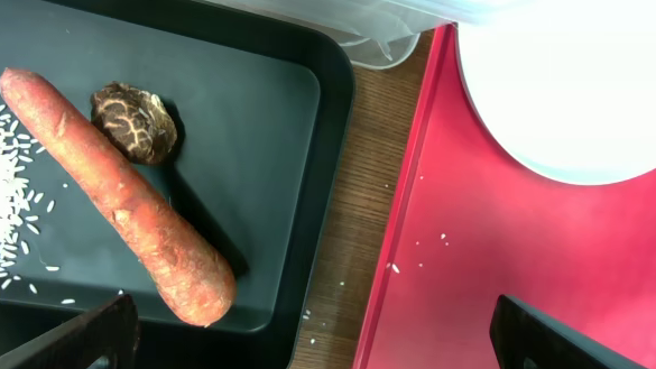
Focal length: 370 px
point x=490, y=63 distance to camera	21.4 cm.
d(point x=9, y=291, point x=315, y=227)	18.0 cm.
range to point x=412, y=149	22.2 cm.
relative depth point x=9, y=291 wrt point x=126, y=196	4.1 cm.
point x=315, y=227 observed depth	19.8 cm.
